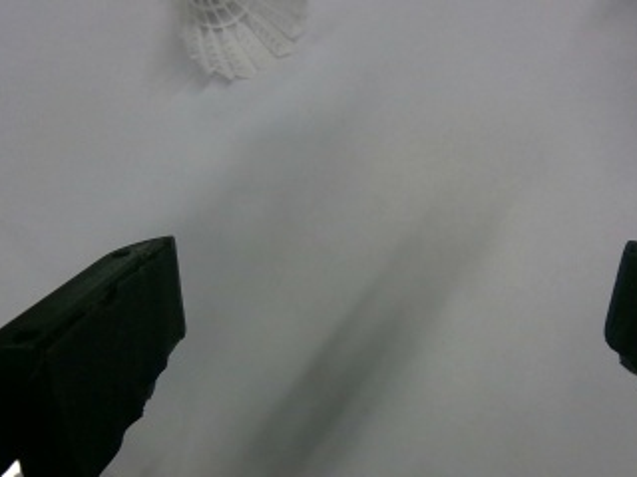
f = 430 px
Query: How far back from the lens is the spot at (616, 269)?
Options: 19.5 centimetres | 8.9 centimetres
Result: 19.5 centimetres
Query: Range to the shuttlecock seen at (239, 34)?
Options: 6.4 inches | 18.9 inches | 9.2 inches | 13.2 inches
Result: 9.2 inches
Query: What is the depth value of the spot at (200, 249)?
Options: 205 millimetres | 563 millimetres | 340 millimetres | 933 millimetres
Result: 205 millimetres
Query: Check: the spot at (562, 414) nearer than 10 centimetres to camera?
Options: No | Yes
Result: No
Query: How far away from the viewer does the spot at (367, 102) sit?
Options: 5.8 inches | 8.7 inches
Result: 8.7 inches
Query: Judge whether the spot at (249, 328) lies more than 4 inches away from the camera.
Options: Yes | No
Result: Yes
